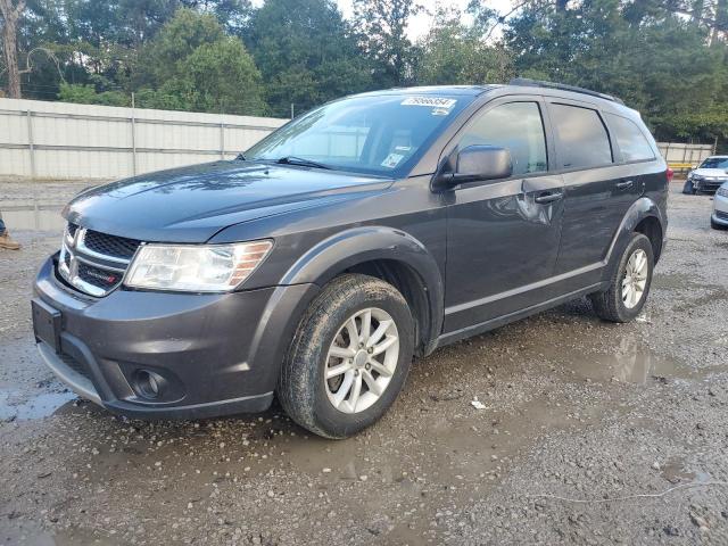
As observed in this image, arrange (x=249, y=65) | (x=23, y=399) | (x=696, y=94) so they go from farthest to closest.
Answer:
(x=696, y=94) → (x=249, y=65) → (x=23, y=399)

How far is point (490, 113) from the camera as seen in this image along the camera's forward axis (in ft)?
11.5

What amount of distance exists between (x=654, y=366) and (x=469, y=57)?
31.6 metres

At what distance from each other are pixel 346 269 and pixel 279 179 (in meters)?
0.64

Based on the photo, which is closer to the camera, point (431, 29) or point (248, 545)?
point (248, 545)

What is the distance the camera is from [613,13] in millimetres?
38000

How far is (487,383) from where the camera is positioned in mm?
3631

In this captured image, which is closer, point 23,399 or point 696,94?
point 23,399

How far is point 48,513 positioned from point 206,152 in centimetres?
1961

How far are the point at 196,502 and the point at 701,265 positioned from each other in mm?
7424

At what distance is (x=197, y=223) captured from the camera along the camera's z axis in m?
2.43

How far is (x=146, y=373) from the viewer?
240cm

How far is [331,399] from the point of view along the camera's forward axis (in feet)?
9.03

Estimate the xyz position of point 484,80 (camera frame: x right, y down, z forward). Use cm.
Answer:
(632, -1016, 3112)

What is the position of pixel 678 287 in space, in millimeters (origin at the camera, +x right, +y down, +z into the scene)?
(3413, 154, 6410)

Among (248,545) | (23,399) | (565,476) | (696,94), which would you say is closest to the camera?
(248,545)

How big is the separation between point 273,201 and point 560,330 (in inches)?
117

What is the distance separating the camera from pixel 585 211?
412cm

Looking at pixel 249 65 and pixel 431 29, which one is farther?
pixel 431 29

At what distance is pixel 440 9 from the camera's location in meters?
45.8

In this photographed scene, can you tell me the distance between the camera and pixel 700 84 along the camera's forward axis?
3841 cm

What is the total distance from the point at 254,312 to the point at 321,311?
0.34m

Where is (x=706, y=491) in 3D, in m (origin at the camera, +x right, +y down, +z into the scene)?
(1.49, 0.95, 2.56)
